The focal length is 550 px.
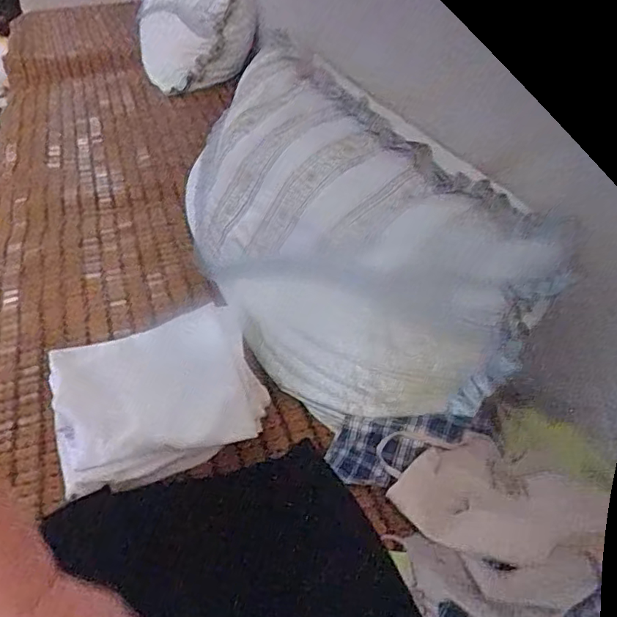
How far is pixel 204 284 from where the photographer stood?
894 mm

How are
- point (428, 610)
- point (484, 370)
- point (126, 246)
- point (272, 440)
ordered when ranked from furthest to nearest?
point (126, 246) > point (272, 440) > point (484, 370) > point (428, 610)

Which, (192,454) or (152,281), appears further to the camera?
(152,281)

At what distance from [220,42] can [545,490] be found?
4.487 feet

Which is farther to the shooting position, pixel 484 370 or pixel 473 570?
pixel 484 370

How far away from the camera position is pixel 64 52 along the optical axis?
5.918 ft

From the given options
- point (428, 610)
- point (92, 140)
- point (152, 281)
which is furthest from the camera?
point (92, 140)

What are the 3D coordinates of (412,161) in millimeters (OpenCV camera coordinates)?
(130, -185, 694)

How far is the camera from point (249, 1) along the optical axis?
1243 millimetres

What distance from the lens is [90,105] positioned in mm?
1613

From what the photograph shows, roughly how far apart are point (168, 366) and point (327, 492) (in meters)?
0.252

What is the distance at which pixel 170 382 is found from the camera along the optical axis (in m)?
0.686

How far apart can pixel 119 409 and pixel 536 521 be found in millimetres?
467

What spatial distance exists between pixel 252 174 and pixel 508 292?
42.7 cm

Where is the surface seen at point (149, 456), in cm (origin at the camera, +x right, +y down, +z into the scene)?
(-18.1, 16.7, 62.5)

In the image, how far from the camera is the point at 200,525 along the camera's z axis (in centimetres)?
61.5

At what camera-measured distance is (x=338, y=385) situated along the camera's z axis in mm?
672

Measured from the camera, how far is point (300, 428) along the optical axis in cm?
70.8

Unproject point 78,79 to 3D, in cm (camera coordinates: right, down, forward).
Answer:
(-69.8, -69.5, 167.6)

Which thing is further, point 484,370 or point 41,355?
point 41,355

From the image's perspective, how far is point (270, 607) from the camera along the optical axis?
1.835 ft

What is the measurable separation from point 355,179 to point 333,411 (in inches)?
11.99

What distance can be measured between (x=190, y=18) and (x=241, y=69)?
35.0cm
